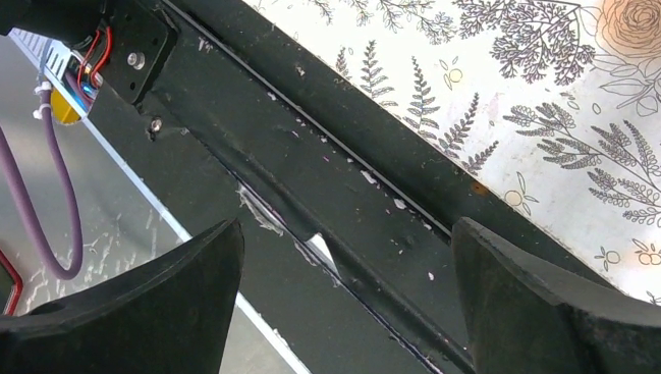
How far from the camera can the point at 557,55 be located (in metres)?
0.213

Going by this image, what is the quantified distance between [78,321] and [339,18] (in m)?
0.244

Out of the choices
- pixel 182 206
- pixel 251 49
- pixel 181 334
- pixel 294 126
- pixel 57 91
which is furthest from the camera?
pixel 57 91

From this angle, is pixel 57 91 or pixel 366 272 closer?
pixel 366 272

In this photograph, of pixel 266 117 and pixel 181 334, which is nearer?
pixel 181 334

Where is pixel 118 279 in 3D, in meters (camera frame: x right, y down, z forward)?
(-0.045, 0.020, 0.096)

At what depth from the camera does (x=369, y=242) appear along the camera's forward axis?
26.0cm

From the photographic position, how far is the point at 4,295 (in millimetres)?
430

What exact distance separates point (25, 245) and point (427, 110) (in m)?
0.402

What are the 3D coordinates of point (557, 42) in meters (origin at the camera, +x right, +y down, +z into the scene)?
(0.114, -0.072, 0.213)

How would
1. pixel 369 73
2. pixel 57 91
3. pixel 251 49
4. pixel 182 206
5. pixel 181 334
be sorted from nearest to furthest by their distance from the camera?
pixel 181 334, pixel 369 73, pixel 251 49, pixel 182 206, pixel 57 91

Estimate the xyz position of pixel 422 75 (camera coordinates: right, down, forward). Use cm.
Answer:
(5.2, -6.3, 24.7)

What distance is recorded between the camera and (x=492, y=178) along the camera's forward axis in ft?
0.747

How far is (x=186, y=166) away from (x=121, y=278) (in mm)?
241

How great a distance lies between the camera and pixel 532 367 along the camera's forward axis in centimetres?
8.5

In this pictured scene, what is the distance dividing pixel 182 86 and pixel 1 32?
131 mm

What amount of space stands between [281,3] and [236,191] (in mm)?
130

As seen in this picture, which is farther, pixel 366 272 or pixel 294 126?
pixel 294 126

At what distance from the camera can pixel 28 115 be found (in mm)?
435

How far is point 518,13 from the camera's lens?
0.727 feet

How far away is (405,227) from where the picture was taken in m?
0.249

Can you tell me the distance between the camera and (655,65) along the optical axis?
0.193m

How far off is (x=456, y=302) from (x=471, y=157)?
78 millimetres
